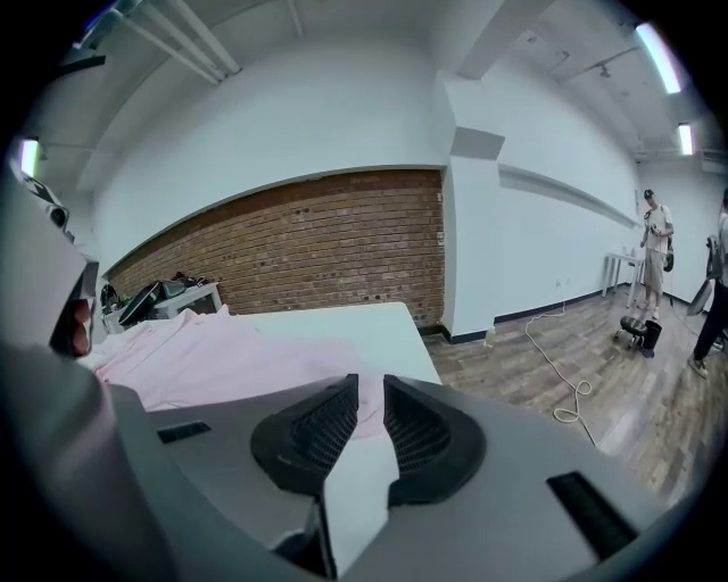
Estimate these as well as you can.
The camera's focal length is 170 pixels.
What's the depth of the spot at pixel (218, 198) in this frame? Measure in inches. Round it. 40 in.
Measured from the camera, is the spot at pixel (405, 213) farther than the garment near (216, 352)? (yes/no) Yes.
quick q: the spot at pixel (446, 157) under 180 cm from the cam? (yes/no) Yes.
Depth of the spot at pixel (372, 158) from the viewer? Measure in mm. 998 mm.
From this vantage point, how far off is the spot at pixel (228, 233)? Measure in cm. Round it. 123 cm.
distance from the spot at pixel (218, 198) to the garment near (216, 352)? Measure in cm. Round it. 149 cm.
